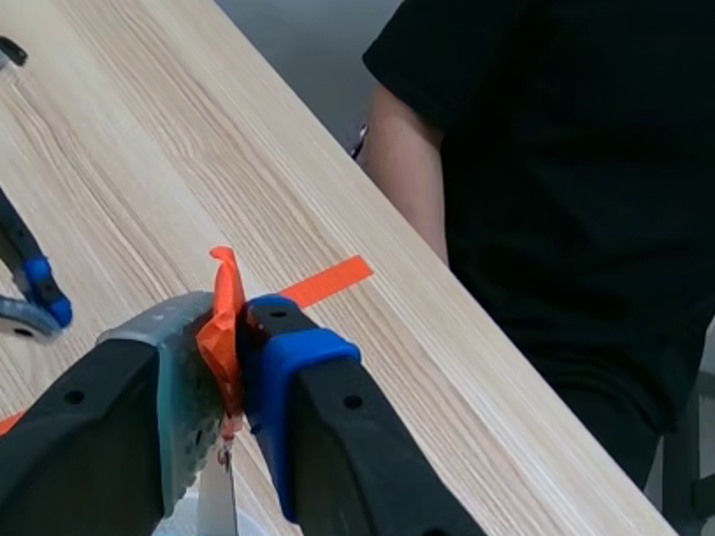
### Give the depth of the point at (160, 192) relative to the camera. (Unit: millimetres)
505

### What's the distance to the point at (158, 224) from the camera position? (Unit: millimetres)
488

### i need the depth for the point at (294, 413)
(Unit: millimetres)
97

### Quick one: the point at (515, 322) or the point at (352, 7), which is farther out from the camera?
point at (352, 7)

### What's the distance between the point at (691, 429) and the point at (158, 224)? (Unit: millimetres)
1306

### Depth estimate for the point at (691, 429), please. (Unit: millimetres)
1437

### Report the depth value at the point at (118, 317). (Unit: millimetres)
434

